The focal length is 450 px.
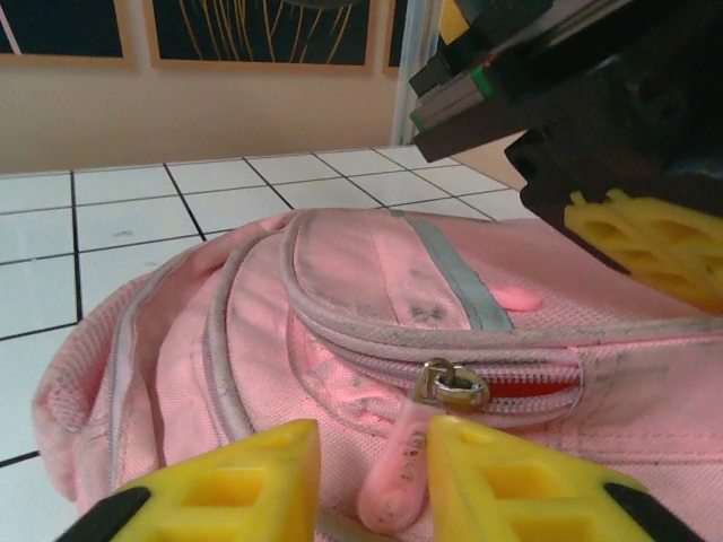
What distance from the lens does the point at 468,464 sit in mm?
69

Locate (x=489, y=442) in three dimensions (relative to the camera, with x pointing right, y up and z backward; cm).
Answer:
(2.2, -2.9, -7.6)

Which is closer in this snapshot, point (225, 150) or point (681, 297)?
point (681, 297)

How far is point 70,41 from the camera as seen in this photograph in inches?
20.39

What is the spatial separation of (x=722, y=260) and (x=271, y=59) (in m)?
0.66

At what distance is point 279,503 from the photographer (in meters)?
0.06

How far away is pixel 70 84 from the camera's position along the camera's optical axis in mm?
535

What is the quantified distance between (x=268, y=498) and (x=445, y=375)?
0.05 meters

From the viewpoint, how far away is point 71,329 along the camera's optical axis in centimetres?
28.4

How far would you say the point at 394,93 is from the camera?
2.496 ft

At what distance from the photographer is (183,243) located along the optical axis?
1.278 ft

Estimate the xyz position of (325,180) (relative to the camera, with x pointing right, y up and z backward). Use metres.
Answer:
(-0.044, 0.119, -0.556)

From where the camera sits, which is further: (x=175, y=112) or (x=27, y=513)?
(x=175, y=112)

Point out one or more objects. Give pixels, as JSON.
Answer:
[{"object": "metal slider", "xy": [450, 383]}]

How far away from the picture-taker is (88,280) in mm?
331

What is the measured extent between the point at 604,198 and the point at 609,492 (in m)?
0.05

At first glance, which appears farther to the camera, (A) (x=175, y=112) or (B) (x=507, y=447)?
(A) (x=175, y=112)

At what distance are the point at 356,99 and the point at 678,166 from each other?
0.72 m
